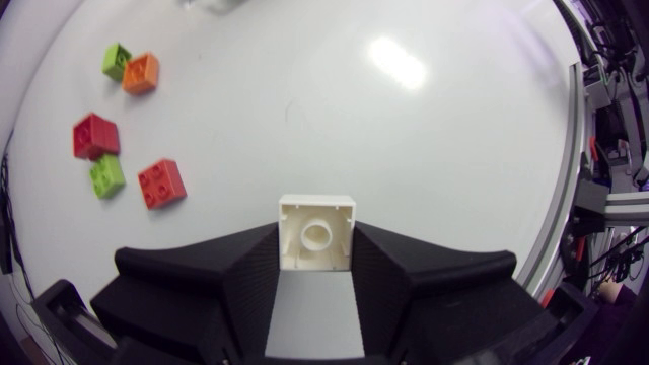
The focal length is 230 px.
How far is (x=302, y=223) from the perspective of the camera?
10.0 cm

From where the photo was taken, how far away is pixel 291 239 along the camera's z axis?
100mm

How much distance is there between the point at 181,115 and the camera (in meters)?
0.17

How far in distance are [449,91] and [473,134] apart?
0.05 m

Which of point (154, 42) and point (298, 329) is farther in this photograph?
point (154, 42)

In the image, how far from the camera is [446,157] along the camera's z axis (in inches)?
7.08

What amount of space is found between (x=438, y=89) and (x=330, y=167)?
0.13m

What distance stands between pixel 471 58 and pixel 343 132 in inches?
7.22

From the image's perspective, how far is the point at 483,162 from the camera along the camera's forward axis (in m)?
0.18

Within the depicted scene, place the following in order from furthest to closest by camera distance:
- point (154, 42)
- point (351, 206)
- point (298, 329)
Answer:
point (154, 42) > point (298, 329) > point (351, 206)

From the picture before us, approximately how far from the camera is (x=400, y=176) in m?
0.17

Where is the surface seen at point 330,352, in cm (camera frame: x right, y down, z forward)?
(1.4, 16.8, 15.6)

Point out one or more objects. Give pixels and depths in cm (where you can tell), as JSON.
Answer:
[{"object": "orange-red brick", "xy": [161, 184], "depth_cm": 14.3}, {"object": "green brick", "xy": [105, 175]}, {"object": "red brick", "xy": [95, 135]}, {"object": "orange brick", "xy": [141, 73], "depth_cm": 15.4}]

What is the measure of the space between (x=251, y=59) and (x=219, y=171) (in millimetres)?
100

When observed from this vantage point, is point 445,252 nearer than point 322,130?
Yes

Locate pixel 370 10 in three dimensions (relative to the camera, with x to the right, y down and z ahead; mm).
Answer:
(58, -160, 194)

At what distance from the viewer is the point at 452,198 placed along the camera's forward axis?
17.7cm

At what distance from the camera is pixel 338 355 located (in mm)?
156
